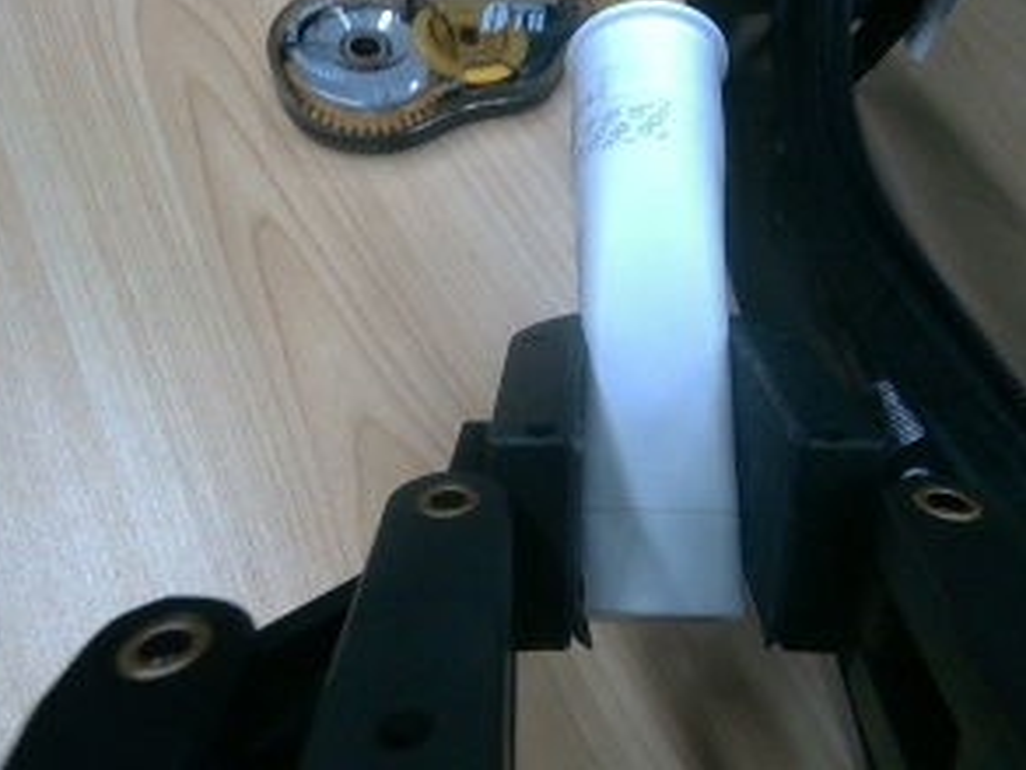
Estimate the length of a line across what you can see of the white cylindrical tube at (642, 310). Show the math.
True size ≈ 2.0 cm
Edges: (581, 312), (725, 308)
Size in pixels = √((725 - 581)² + (312 - 308)²) = 144 px
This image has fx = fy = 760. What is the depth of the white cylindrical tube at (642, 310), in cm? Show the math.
Distance from the camera = focal length · true size / size in pixels = 760 · 2.0 / 144 = 10.6 cm
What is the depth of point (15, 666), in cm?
13.3
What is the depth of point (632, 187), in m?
0.111
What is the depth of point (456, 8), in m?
0.205
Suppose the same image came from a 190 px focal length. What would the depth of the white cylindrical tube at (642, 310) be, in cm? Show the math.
Distance from the camera = focal length · true size / size in pixels = 190 · 2.0 / 144 = 2.6 cm
